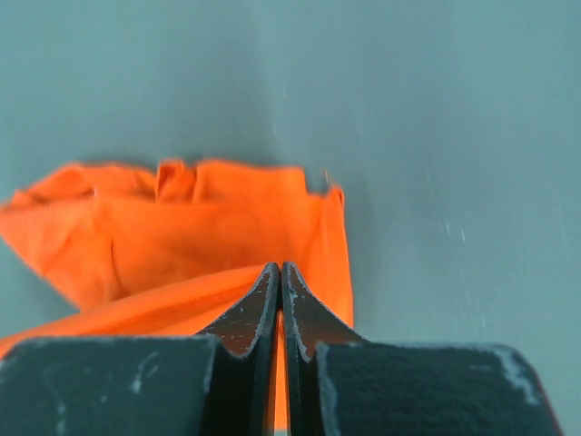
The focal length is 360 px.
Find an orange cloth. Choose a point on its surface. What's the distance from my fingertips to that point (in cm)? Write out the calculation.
Where the fingertips would meet: pixel (281, 269), depth ≈ 14.9 cm
Orange cloth: pixel (154, 253), depth ≈ 26.3 cm
Forward = object depth - fingertip depth = 26.3 - 14.9 = 11.4 cm
Right of the fingertips ≈ -9.7 cm
Down from the fingertips ≈ 0.4 cm
Distance = √(forward² + right² + down²) = √(11.4² + (-9.7)² + 0.4²) = 15.0 cm
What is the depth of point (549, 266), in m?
0.234
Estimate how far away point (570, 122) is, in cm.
22.8
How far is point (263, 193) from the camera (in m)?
0.252
